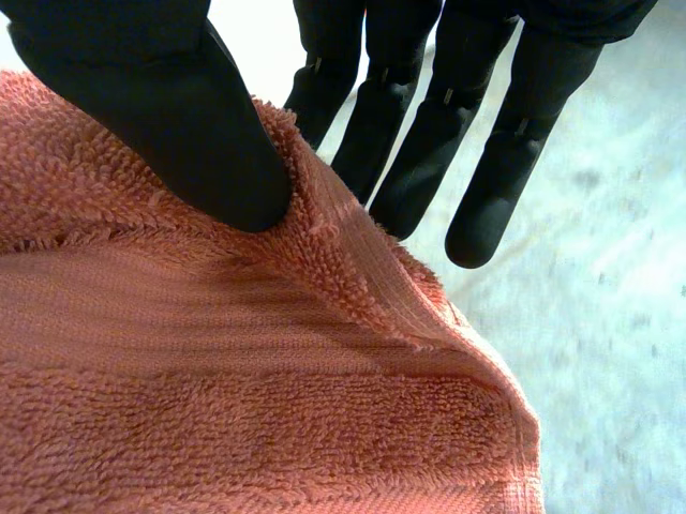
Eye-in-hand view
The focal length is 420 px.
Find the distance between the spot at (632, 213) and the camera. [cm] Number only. 66.2
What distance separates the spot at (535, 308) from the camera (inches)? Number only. 24.2
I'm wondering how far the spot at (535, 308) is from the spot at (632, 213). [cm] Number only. 23.5
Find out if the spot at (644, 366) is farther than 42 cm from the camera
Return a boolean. true
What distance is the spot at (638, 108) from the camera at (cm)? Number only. 75.1
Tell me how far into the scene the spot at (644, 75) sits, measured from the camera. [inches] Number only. 30.8
